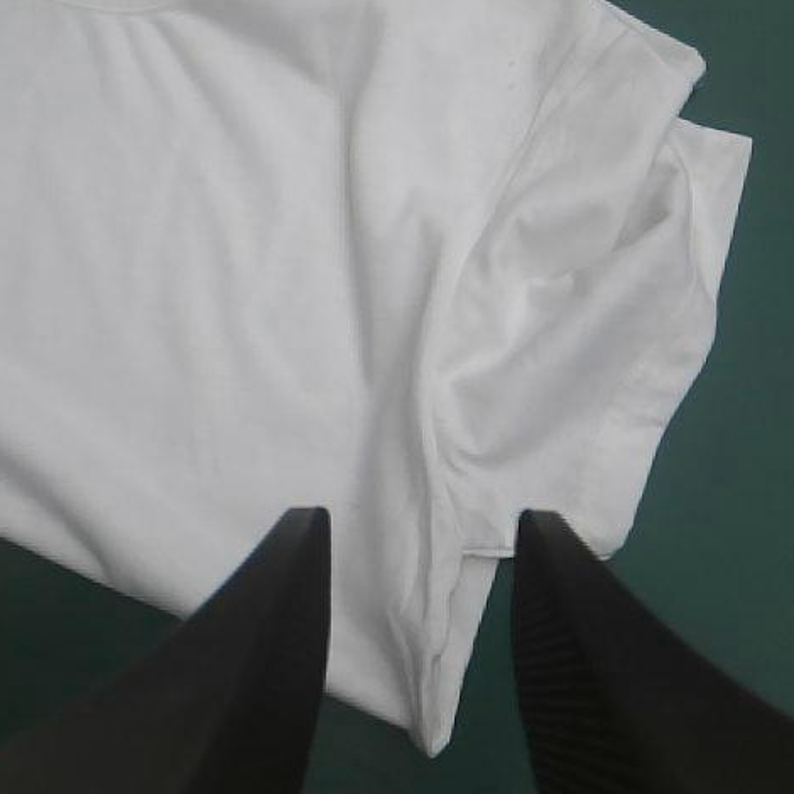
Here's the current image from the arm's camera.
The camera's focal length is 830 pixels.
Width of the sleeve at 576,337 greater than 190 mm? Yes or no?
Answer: No
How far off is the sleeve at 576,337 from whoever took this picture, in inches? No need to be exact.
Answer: 13 in
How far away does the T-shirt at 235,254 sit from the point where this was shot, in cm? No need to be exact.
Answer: 35 cm
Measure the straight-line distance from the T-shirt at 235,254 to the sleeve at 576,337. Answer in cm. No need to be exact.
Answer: 14 cm
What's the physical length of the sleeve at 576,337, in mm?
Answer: 231 mm
